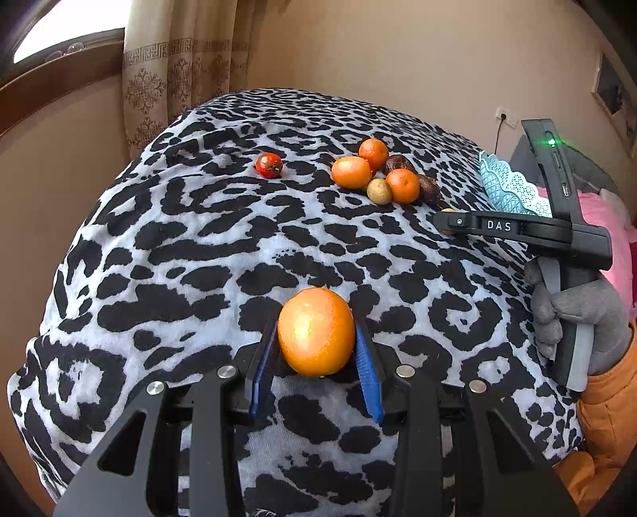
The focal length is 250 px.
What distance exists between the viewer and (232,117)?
31.7cm

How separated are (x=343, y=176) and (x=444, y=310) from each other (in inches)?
6.18

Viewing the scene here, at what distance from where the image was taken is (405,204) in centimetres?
25.6

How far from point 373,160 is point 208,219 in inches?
8.27

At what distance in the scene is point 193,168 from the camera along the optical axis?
0.716 ft

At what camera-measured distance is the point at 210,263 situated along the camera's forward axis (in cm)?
15.2

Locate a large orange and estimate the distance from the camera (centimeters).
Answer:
(315,332), 10.1 centimeters

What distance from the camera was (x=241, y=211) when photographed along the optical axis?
19.0 cm

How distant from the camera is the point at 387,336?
0.148 metres

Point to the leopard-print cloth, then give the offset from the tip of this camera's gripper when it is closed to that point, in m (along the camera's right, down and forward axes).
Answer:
(199, 247), offset (-0.081, -0.045, 0.027)

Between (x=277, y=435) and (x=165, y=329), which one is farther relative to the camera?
(x=165, y=329)

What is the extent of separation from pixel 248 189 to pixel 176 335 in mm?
147

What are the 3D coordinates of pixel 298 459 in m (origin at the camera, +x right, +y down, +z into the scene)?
(-0.008, 0.093, 0.088)

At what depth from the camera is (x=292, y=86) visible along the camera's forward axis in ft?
3.559

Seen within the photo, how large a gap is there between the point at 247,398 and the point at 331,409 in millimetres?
62

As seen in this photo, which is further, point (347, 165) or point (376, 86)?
point (376, 86)

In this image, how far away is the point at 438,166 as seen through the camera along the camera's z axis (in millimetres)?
362

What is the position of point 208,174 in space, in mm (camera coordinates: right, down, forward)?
(-105, -86, 213)

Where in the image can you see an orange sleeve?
[605, 402]
